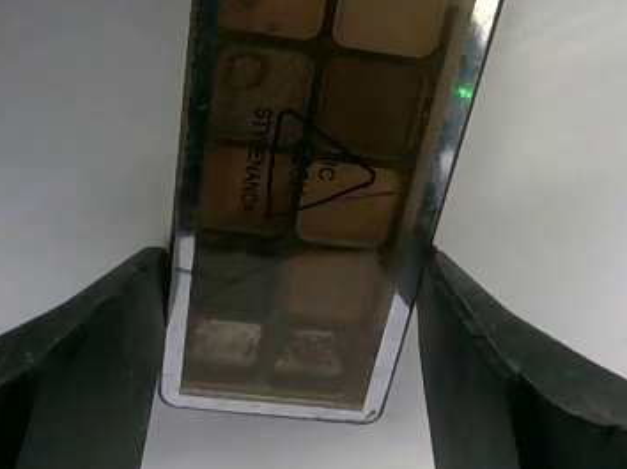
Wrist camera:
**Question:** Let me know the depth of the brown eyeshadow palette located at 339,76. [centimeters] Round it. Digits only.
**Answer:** 12

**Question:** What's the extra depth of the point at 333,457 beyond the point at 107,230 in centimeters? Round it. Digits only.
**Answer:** 4

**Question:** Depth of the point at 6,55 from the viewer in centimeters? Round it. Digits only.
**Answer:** 13

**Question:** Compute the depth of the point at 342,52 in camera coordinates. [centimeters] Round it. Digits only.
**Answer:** 12

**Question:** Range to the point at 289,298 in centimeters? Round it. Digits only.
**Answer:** 14

